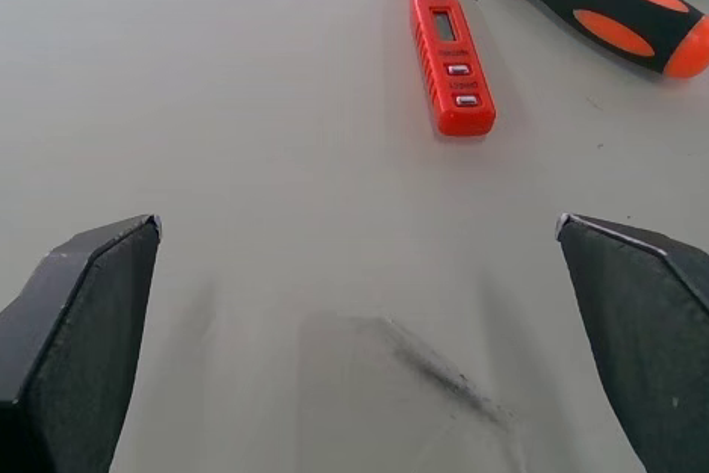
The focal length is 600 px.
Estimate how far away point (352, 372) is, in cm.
14.2
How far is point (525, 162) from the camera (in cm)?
17.5
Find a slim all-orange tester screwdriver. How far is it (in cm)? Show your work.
Location: (461, 105)
Edges: (414, 36), (465, 21)
Apparent span = √((465 - 414)² + (36 - 21)²) = 53 px
Physical span ≈ 1.7 cm
Depth = focal length · physical span / apparent span = 600 · 1.7 / 53 = 19.2 cm
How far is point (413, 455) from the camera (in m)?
0.131
